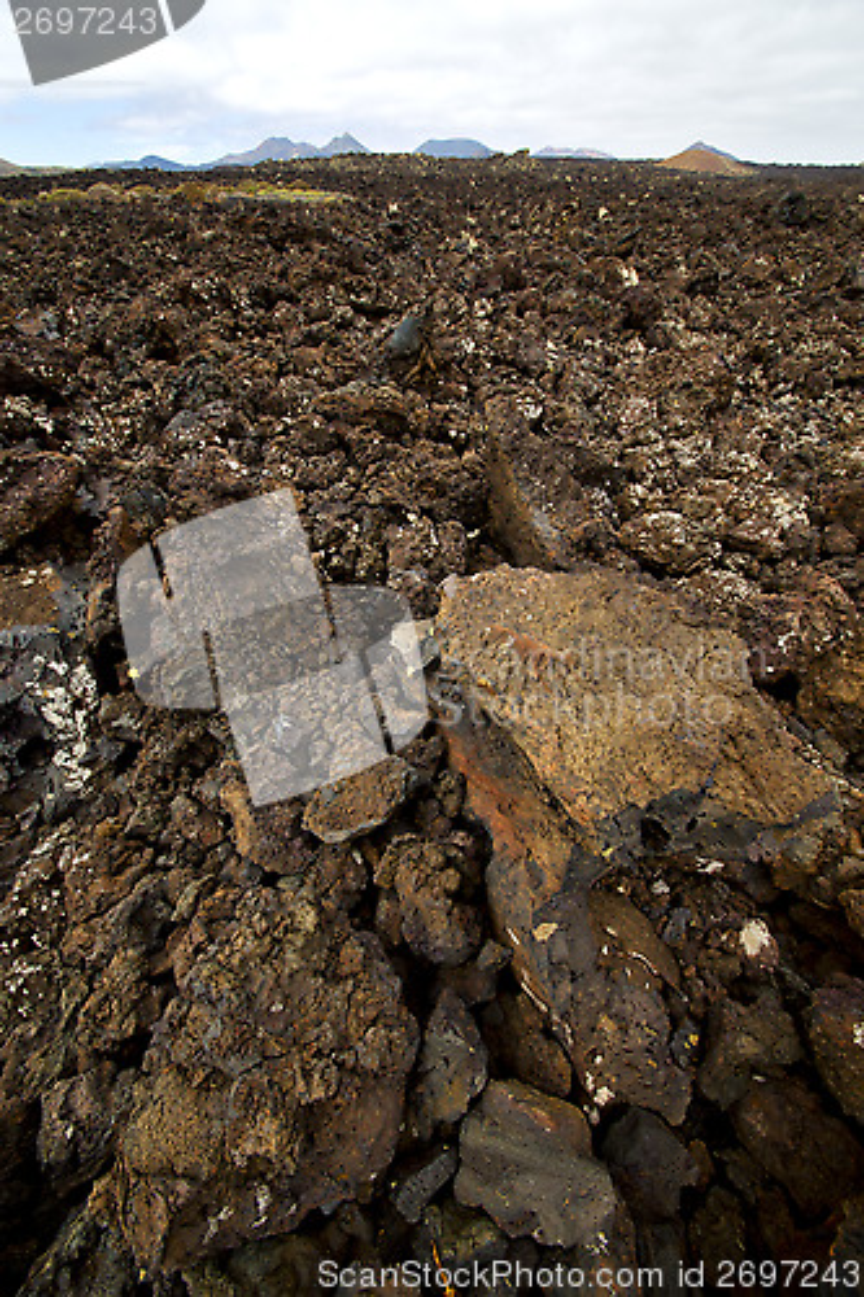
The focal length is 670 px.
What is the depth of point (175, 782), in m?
1.211
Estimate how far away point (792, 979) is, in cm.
93.5
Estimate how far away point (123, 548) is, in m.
1.305
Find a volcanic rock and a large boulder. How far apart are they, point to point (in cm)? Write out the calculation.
Volcanic rock: pixel (629, 704), depth ≈ 94.1 cm
Large boulder: pixel (608, 792), depth ≈ 90.4 cm
Difference in the image plane ≈ 12.2 cm
Depth difference = 94.1 − 90.4 = 3.7 cm
Distance = √(difference in the image plane² + depth difference²) = √(12.2² + 3.7²) = 12.7 cm
